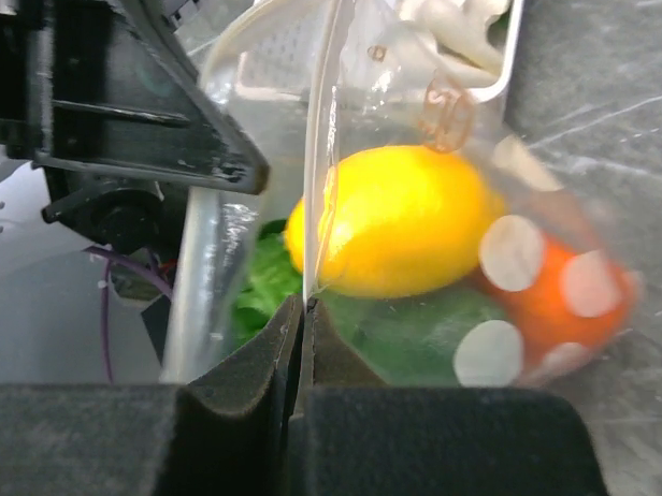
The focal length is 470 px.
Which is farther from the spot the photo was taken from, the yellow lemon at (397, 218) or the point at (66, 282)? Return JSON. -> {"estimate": "point at (66, 282)"}
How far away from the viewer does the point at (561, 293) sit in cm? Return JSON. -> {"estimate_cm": 18.6}
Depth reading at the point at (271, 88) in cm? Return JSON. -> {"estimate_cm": 18.7}
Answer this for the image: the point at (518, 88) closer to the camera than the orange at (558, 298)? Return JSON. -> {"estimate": false}
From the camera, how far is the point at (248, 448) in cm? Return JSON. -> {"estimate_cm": 4.8}
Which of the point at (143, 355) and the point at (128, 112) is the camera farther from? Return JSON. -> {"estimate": "point at (143, 355)"}
